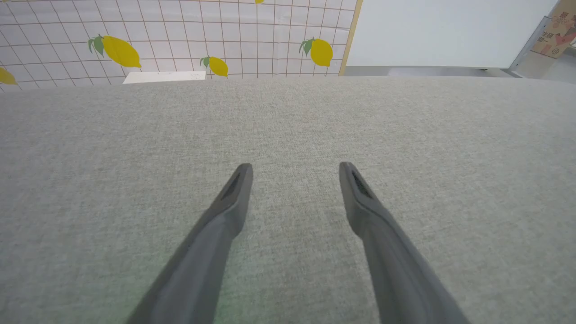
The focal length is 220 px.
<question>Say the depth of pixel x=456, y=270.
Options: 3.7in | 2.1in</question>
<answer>3.7in</answer>
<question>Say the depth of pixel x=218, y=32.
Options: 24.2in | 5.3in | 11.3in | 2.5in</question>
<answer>24.2in</answer>
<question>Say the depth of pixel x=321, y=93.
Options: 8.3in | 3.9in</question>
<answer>8.3in</answer>
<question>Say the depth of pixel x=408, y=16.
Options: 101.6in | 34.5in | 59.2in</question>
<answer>34.5in</answer>
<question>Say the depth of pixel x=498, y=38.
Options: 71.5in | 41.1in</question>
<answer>41.1in</answer>
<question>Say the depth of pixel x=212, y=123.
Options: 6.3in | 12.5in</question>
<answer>6.3in</answer>
